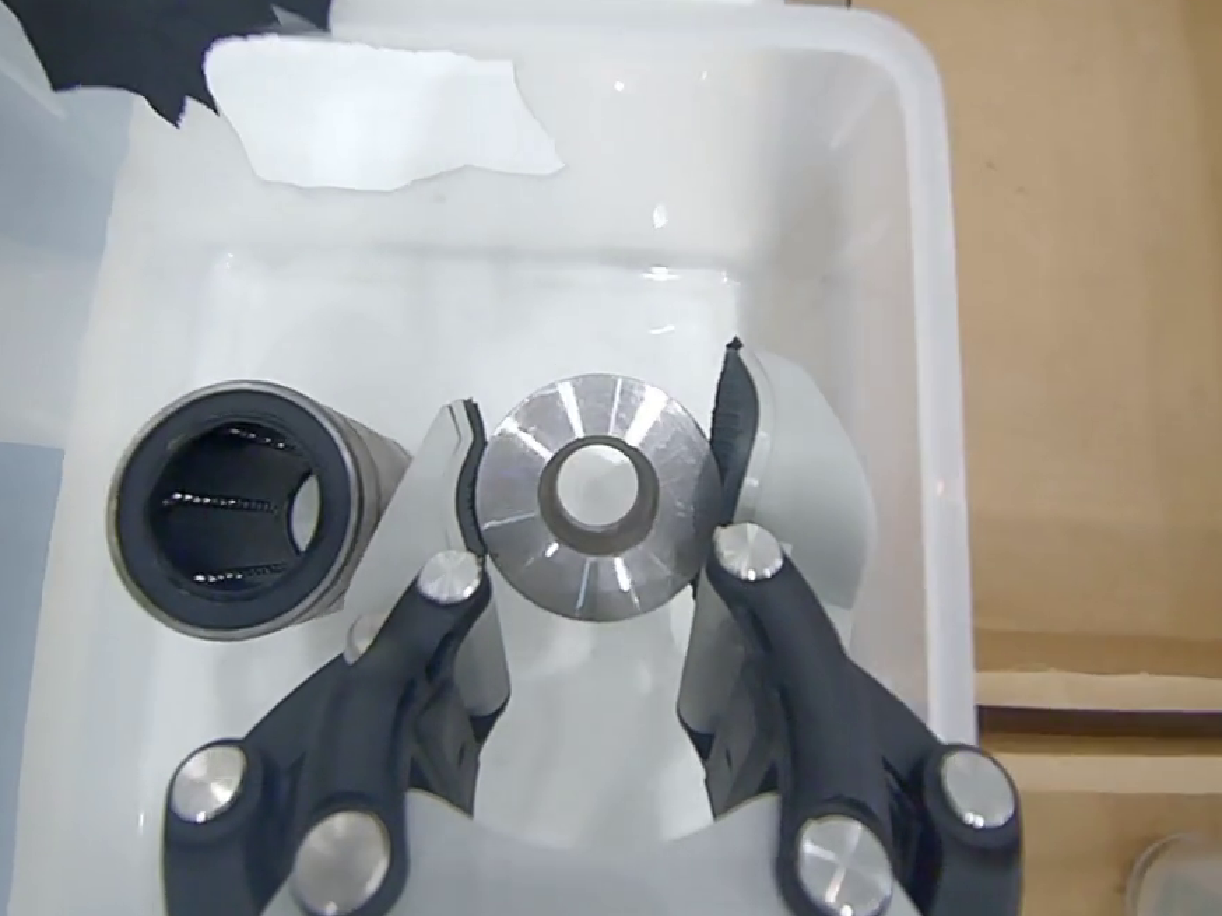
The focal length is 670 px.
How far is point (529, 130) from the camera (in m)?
0.154
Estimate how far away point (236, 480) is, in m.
0.148
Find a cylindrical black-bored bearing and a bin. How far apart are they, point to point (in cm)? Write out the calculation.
Cylindrical black-bored bearing: pixel (232, 506), depth ≈ 15.0 cm
Bin: pixel (898, 283), depth ≈ 12.4 cm
Offset in the image plane ≈ 14.7 cm
Depth offset = 15.0 - 12.4 = 2.6 cm
Straight-line distance = √(offset in the image plane² + depth offset²) = √(14.7² + 2.6²) = 14.9 cm
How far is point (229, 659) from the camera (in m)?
0.189
